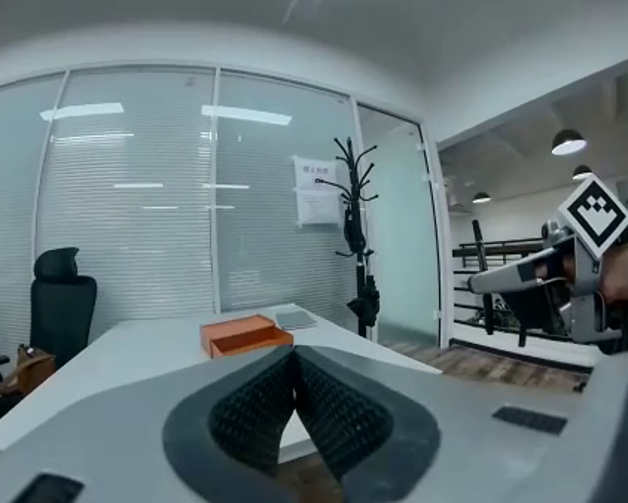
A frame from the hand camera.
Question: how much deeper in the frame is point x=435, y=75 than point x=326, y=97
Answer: 0.44 m

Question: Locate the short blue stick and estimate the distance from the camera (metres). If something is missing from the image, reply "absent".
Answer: absent

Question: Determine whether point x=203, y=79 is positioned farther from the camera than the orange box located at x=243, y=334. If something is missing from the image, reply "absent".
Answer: yep

